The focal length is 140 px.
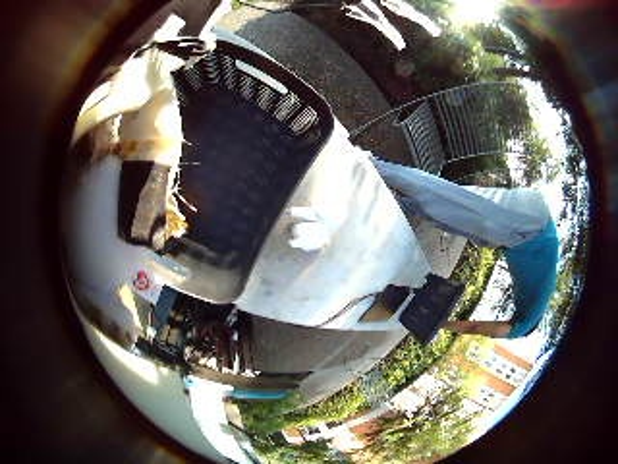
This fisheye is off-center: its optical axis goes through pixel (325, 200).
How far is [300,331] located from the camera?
1145mm

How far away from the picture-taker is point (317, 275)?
428 mm

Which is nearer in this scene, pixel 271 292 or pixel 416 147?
pixel 271 292

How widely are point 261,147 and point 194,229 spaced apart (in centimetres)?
23.0

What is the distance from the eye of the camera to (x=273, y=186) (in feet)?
0.968

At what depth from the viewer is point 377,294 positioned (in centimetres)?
59.6

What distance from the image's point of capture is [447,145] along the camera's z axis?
0.893 meters

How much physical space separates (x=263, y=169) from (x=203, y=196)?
0.141 metres

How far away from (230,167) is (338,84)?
0.985m

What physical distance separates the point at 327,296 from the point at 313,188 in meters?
0.375

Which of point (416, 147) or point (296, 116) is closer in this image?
point (296, 116)

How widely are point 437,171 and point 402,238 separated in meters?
0.586

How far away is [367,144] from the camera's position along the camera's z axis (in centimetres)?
98.7

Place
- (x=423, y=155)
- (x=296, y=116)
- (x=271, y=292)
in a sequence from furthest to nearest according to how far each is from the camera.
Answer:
(x=423, y=155) → (x=271, y=292) → (x=296, y=116)

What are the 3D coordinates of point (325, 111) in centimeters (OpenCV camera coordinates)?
(0.4, -15.6, 19.5)

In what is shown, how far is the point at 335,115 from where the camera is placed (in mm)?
835

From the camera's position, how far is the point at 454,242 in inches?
90.68

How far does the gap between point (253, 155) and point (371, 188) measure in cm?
34.9

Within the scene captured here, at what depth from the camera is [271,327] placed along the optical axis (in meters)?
1.005

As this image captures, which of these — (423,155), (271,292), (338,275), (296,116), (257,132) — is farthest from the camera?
(423,155)

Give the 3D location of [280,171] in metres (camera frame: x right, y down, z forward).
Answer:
(-0.089, -0.089, 0.299)

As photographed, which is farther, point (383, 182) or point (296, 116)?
point (383, 182)

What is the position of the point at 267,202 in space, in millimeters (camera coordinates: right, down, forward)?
(-108, -21, 275)
